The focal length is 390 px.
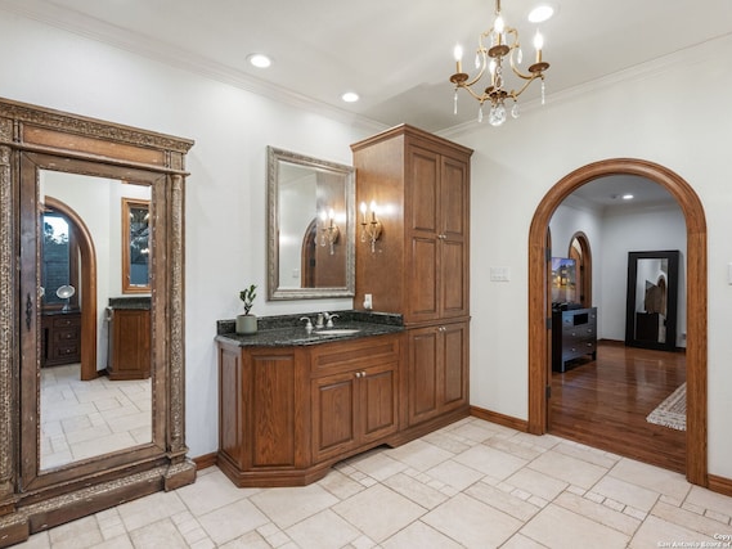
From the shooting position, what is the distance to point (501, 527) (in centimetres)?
223

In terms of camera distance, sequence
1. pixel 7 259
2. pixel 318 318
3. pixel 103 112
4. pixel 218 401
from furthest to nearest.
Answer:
pixel 318 318 → pixel 218 401 → pixel 103 112 → pixel 7 259

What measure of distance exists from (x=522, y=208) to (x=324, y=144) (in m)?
1.93

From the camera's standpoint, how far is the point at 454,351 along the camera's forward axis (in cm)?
386

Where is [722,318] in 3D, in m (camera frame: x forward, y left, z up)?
(2.67, -2.35, -0.29)

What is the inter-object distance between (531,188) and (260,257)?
8.18ft

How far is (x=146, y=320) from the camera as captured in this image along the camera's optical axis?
8.59ft

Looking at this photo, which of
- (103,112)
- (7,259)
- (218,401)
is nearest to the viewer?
(7,259)

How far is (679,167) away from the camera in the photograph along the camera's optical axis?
9.34 feet

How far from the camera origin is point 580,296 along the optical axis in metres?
7.73

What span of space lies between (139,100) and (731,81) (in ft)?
12.9

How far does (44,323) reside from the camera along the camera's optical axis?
2.25 m

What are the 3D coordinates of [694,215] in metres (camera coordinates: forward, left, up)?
(2.77, -2.25, 0.41)

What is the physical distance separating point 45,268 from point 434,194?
2.93 meters

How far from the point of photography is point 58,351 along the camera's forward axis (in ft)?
7.52

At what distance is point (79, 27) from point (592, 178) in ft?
12.4

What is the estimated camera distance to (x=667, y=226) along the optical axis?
7553 millimetres

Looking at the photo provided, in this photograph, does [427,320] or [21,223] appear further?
[427,320]

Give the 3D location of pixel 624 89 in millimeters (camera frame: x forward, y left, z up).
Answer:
(3102, -1996, 1431)

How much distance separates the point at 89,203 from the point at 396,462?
2771mm

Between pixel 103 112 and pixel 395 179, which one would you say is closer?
pixel 103 112

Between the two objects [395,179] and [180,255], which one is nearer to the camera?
[180,255]

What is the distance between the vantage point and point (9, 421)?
2.10m
